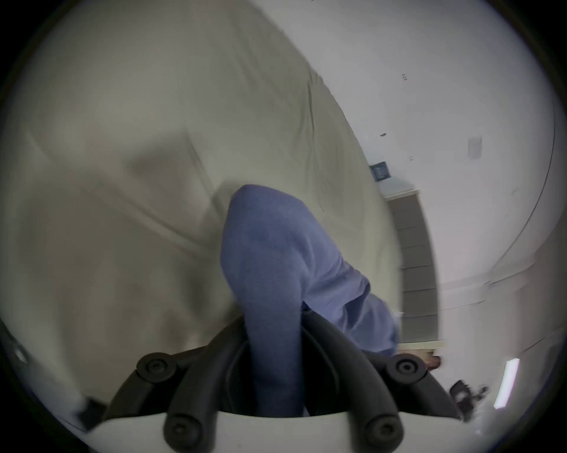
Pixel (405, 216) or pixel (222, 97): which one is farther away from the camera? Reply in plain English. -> Pixel (405, 216), by depth.
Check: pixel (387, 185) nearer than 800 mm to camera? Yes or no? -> no
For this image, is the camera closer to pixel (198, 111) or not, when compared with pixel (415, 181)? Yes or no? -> yes
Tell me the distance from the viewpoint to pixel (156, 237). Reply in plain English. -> That's 93 mm.
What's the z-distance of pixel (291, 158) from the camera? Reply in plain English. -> I'd say 238 mm.
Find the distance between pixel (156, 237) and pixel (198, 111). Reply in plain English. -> 124 mm or so.
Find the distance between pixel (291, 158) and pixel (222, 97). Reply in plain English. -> Estimated: 131 mm.
